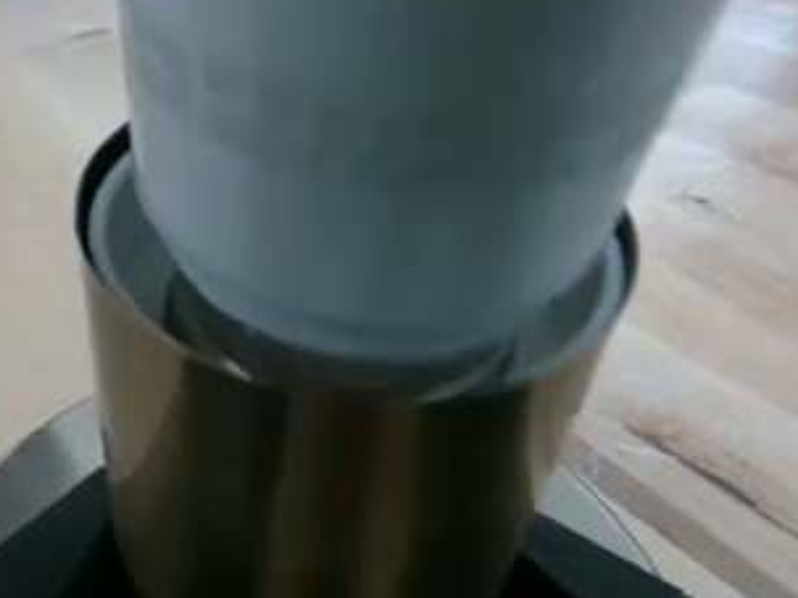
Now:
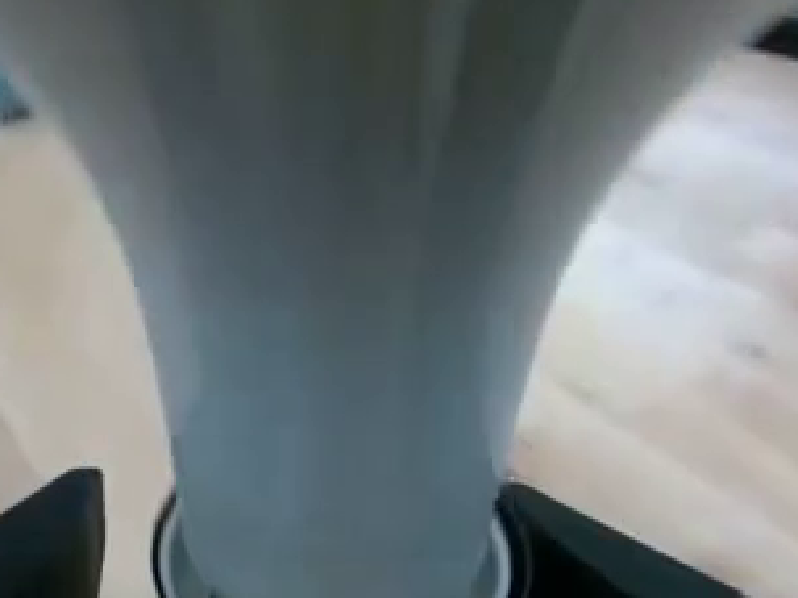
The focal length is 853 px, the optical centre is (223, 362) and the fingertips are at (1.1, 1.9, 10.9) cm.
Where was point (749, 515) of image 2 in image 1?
[693, 364]
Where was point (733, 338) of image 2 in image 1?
[676, 191]
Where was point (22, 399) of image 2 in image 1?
out of view
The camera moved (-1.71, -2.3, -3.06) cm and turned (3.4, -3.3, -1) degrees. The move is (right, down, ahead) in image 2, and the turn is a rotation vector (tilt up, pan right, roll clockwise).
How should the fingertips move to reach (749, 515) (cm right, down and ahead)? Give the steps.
In image 1: (693, 364)
Lens distortion: small
Without the rotation = (693, 364) rotated by (-3.4, 3.3, 1) degrees = (760, 425)
Parallax in y = 425 − 515 = -90 px
Pixels from centre = 425 − 362 = 63 px
Depth = (focal length × move down − pixels from centre × move ahead) / parallax = (853 × (-2.3) − 63 × (-3.06)) / (-90) = (-1961.9 − (-192.78)) / (-90) = -1769.12 / (-90) = 19.7 cm
Right of the camera ≈ 12.3 cm
Down from the camera ≈ 3.6 cm
From the fingertips = (right, down, depth) − fingertips = (12.3, 3.6, 19.7) − (1.1, 1.9, 10.9) = (11.2, 1.7, 8.8) cm
Is that point where the fingertips would close? no
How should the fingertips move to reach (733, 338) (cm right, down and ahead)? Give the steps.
In image 1: (676, 191)
Lens distortion: small
Without the rotation = (676, 191) rotated by (-3.4, 3.3, 1) degrees = (739, 247)
Parallax in y = 247 − 338 = -91 px
Pixels from centre = 247 − 362 = -115 px
Depth = (focal length × move down − pixels from centre × move ahead) / parallax = (853 × (-2.3) − (-115) × (-3.06)) / (-91) = (-1961.9 − 351.9) / (-91) = -2313.8 / (-91) = 25.4 cm
Right of the camera = (x − centre x) × depth / focal length = (733 − 223) × 25.4 / 853 = 15.2 cm
Down from the camera = (y − centre y) × depth / focal length = (338 − 362) × 25.4 / 853 = -0.7 cm
From the fingertips = (right, down, depth) − fingertips = (15.2, -0.7, 25.4) − (1.1, 1.9, 10.9) = (14.1, -2.6, 14.5) cm
Is that point where the fingertips would close? no
